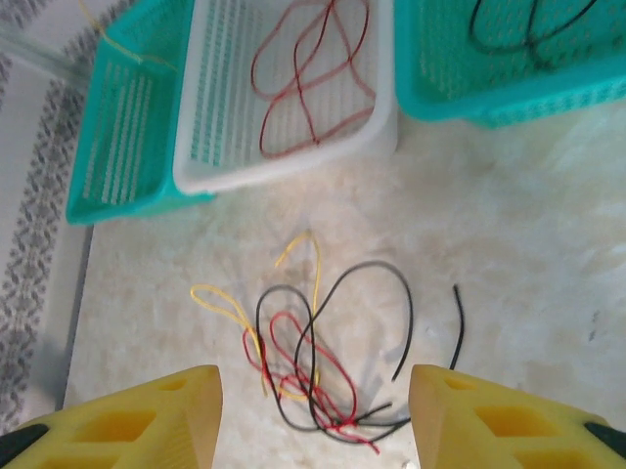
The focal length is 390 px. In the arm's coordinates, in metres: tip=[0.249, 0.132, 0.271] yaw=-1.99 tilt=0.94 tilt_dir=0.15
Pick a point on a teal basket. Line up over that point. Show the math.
Teal basket: at (499, 73)
Going straight down, the gripper lands at: (512, 363)
Gap right in the picture ≈ 0.026 m (measured parallel to the ground, though from here the point appears left of the landing spot)
Gap up in the picture ≈ 0.247 m
Picture right, in the arm's axes = (cos(yaw), sin(yaw)) = (cos(-1.99), sin(-1.99)) = (-0.407, -0.913)
Picture up, in the arm's axes = (-sin(yaw), cos(yaw)) = (0.913, -0.407)
Move = gap right × picture right + gap up × picture up = 0.026 × (-0.407, -0.913) + 0.247 × (0.913, -0.407) = (0.215, -0.124) m
New position = tip + move = (0.249, 0.132) + (0.215, -0.124) = (0.464, 0.008) m
Distance to move = √(0.215² + (-0.124)²) = 0.248 m
Already lined up (within 0.02 m)? 0.248 ≥ 0.02, so no
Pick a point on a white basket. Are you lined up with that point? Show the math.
White basket: at (218, 156)
Going straight down, the gripper lands at: (512, 363)
Gap right in the picture ≈ -0.278 m
Gap up in the picture ≈ 0.236 m
Picture right, in the arm's axes = (cos(yaw), sin(yaw)) = (cos(-1.99), sin(-1.99)) = (-0.407, -0.913)
Picture up, in the arm's axes = (-sin(yaw), cos(yaw)) = (0.913, -0.407)
Move = gap right × picture right + gap up × picture up = -0.278 × (-0.407, -0.913) + 0.236 × (0.913, -0.407) = (0.329, 0.158) m
New position = tip + move = (0.249, 0.132) + (0.329, 0.158) = (0.578, 0.290) m
Distance to move = √(0.329² + 0.158²) = 0.365 m
Lined up (within 0.02 m)? 0.365 ≥ 0.02, so no
